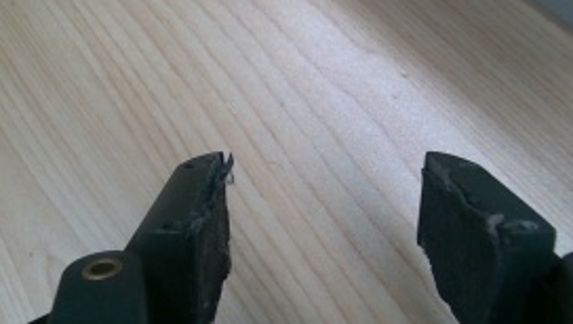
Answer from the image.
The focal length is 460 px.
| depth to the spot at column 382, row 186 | 14.0cm. |
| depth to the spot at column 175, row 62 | 16.6cm. |
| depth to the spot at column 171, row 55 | 16.7cm. |
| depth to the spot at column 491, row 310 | 7.2cm. |
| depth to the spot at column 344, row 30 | 15.6cm. |
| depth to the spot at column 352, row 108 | 14.9cm. |
